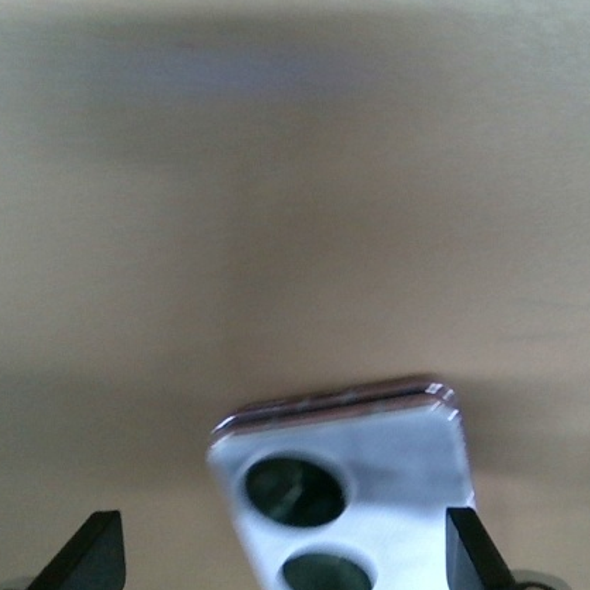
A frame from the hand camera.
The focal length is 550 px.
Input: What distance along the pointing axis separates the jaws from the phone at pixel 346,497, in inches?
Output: 0.6 in
